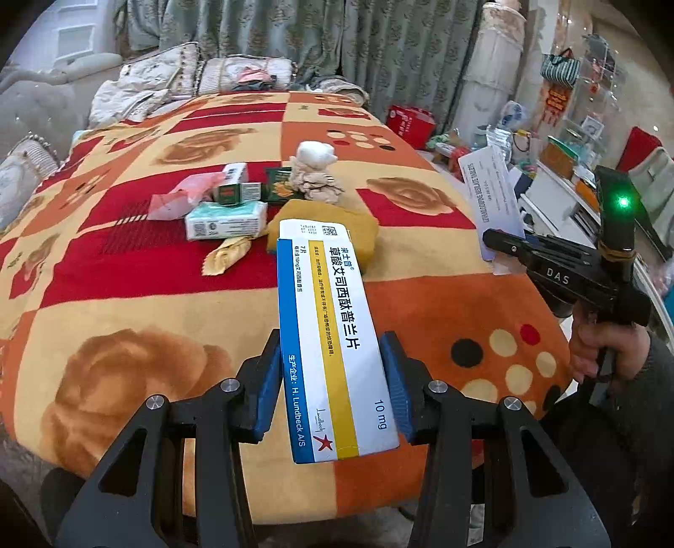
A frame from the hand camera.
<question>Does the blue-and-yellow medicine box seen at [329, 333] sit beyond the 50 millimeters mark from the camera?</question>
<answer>yes</answer>
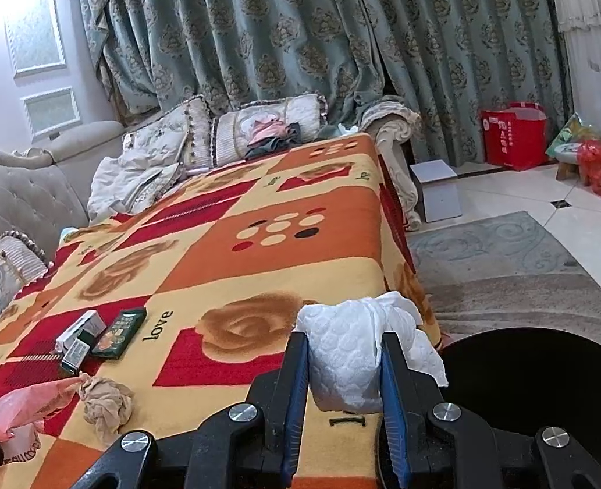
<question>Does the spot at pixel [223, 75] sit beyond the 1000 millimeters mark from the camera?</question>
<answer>yes</answer>
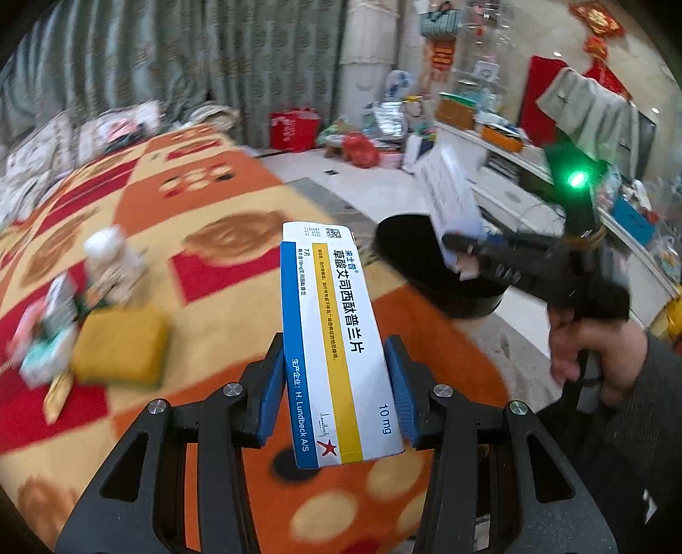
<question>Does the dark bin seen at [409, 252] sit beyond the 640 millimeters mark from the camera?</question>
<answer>no</answer>
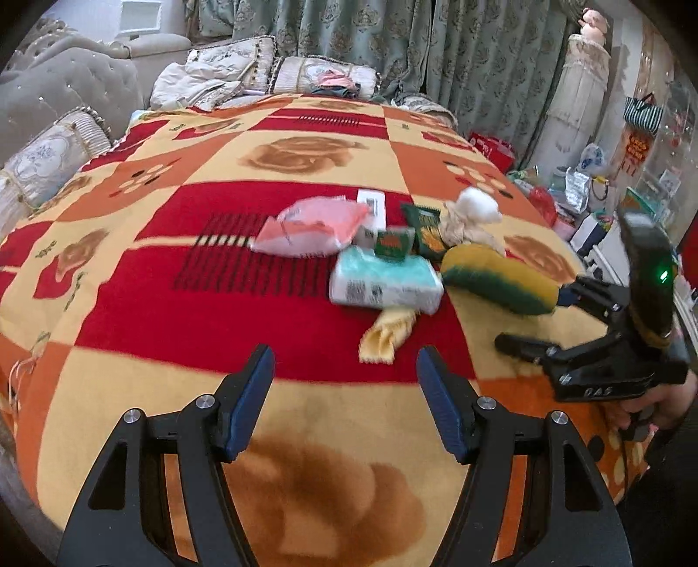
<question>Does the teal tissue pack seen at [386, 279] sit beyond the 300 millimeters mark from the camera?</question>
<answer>no</answer>
